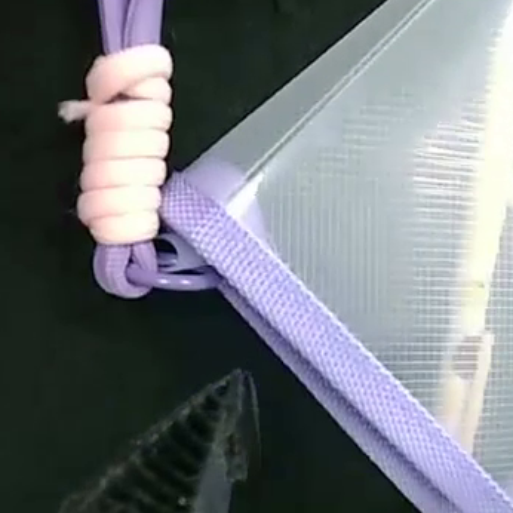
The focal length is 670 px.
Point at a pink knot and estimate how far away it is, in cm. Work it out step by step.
Location: (126, 120)
Endpoints: (115, 54), (115, 243)
Apparent span = 243 − 54 = 189 px
Actual span ≈ 3.6 cm
Depth = focal length × actual span ÷ apparent span = 670 × 3.6 ÷ 189 = 12.8 cm
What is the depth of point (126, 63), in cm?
13.1
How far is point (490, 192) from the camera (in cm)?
18.8
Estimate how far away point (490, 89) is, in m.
0.181
